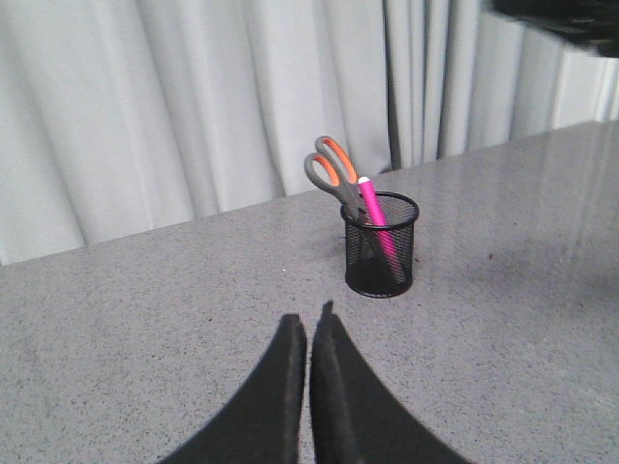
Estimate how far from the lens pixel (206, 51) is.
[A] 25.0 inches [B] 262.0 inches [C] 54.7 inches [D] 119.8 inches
A
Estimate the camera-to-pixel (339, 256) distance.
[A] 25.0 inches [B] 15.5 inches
A
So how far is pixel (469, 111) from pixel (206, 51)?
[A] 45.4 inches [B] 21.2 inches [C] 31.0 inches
B
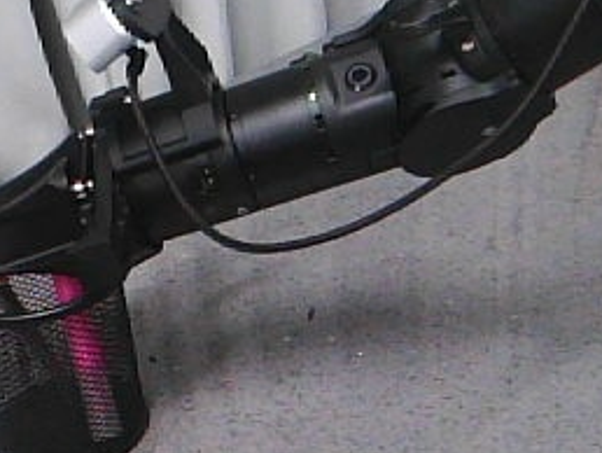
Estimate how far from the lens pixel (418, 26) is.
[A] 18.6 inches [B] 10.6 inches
A
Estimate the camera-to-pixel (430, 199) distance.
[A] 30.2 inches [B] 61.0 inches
A
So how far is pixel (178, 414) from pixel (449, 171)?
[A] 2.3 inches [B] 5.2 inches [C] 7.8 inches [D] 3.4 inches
C
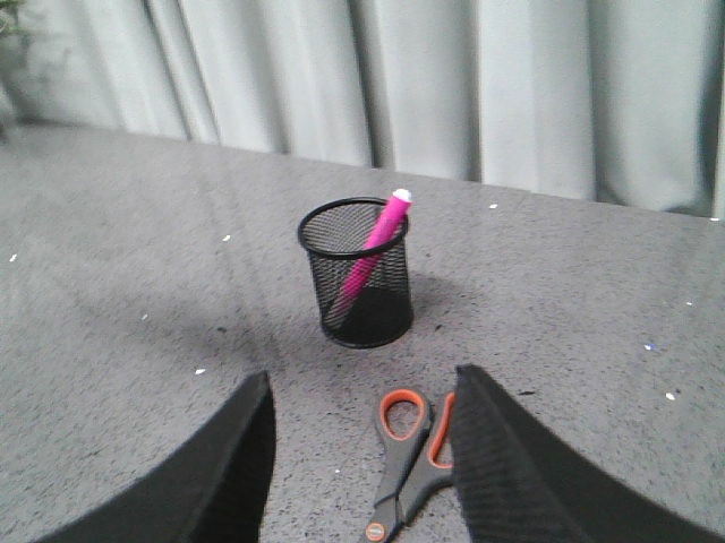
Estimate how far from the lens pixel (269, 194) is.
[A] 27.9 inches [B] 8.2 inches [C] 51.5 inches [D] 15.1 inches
A
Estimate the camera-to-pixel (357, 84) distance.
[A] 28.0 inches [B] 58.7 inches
A
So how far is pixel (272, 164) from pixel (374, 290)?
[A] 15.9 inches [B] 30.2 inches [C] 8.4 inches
A
